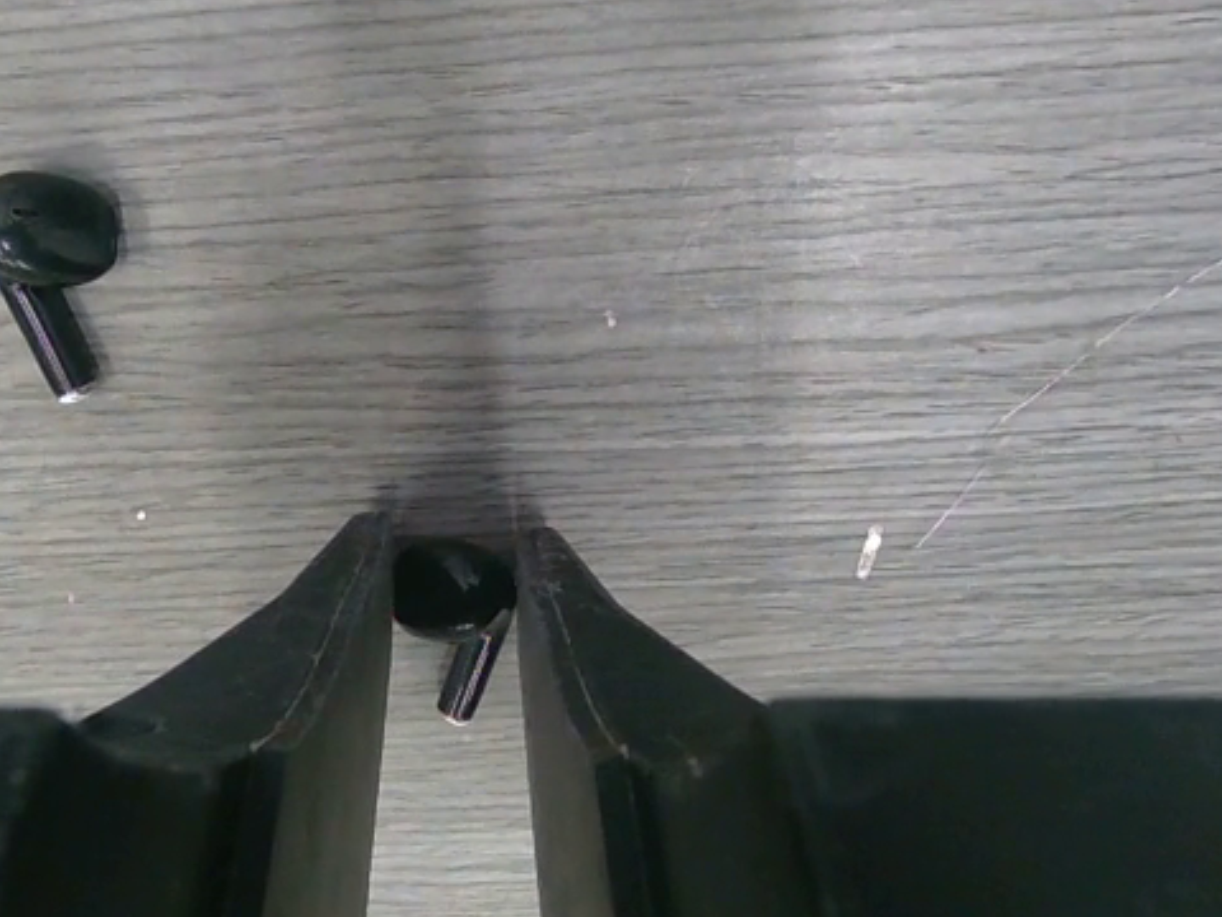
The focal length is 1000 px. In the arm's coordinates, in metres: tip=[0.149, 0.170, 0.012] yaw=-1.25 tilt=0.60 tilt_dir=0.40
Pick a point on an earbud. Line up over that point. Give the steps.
Earbud: pixel (44, 230)
Spot straight below the gripper: (451, 551)
Error right in the picture ~ -0.053 m
Error up in the picture ~ 0.048 m
Picture right, in the arm's axes = (cos(yaw), sin(yaw)) = (cos(-1.25), sin(-1.25)) = (0.315, -0.949)
Picture up, in the arm's axes = (-sin(yaw), cos(yaw)) = (0.949, 0.315)
Move = error right * picture right + error up * picture up = -0.053 * (0.315, -0.949) + 0.048 * (0.949, 0.315) = (0.029, 0.065) m
New position = tip + move = (0.149, 0.170) + (0.029, 0.065) = (0.178, 0.235) m
Distance to move = sqrt(0.029**2 + 0.065**2) = 0.071 m
Lined up before the move (within 0.02 m)? 0.071 >= 0.02, so no
